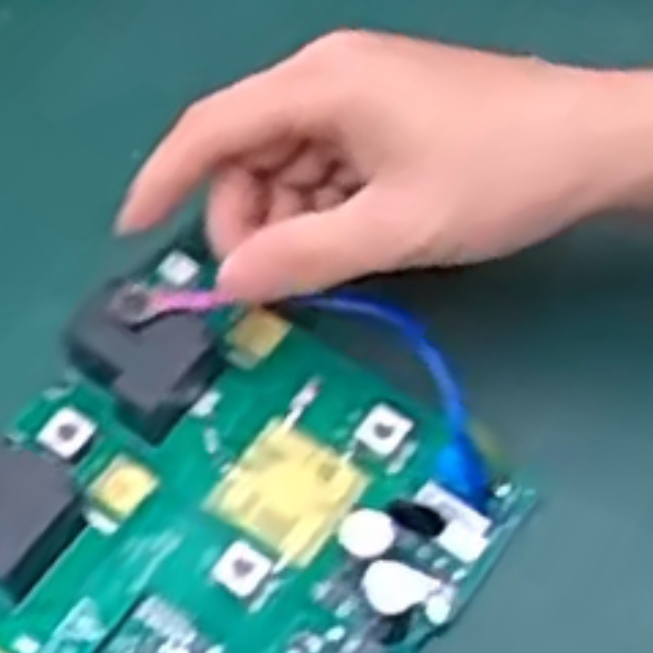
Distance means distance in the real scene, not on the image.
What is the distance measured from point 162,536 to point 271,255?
0.072m

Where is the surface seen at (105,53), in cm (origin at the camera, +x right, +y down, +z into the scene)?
(-6.2, -7.6, 44.3)

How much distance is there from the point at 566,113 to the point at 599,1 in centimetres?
13.4

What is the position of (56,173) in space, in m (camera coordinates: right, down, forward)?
(-0.072, -0.041, 0.424)

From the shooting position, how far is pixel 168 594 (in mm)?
377

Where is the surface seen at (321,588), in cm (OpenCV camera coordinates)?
(-0.1, 6.1, 38.0)

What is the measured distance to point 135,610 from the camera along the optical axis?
0.376 metres

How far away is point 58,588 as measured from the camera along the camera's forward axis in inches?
14.97

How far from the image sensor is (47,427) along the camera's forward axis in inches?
15.33

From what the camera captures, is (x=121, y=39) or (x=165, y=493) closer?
(x=165, y=493)

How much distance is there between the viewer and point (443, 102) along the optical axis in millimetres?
366

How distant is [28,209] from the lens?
423 millimetres

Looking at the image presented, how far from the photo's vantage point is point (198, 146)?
14.94 inches

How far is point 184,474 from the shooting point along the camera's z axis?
39.5cm

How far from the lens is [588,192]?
0.368 metres

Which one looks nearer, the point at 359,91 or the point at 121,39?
the point at 359,91

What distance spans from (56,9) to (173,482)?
0.148 m

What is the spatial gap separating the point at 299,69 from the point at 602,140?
0.234 ft

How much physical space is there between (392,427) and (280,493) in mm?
31
